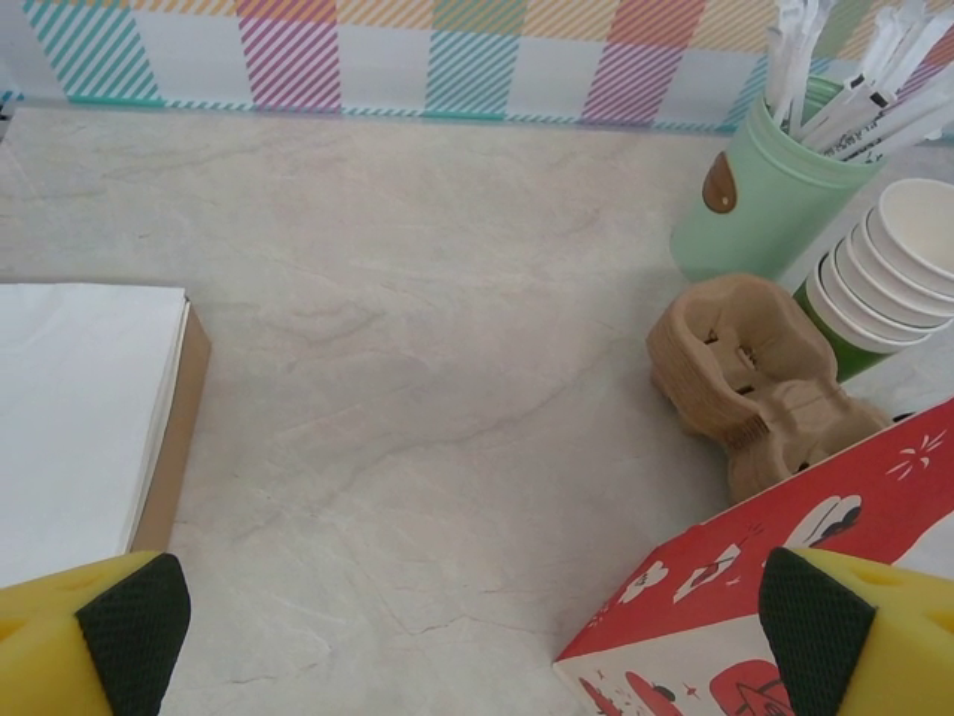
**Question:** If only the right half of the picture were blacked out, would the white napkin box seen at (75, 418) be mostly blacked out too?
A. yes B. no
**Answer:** B

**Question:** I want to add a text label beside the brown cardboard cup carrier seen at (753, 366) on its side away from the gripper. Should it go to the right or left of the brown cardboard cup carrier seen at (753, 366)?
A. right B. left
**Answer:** A

